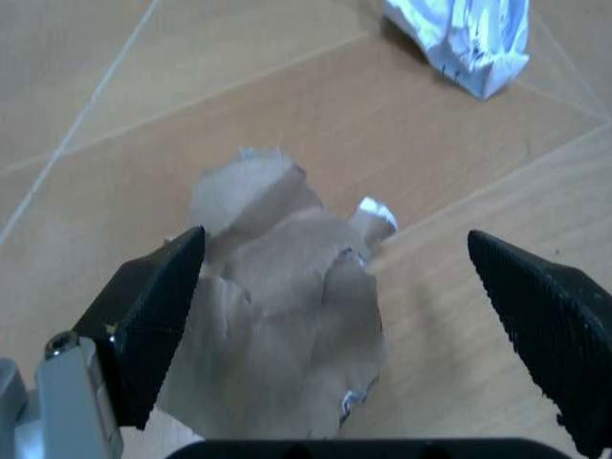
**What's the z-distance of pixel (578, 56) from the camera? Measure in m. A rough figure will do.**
0.27 m

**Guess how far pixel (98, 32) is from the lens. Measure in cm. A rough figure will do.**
26 cm

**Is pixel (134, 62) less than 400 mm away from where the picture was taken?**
yes

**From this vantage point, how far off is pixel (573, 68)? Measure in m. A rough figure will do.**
0.27 m

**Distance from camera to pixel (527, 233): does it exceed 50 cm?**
no

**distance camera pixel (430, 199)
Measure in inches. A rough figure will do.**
9 in

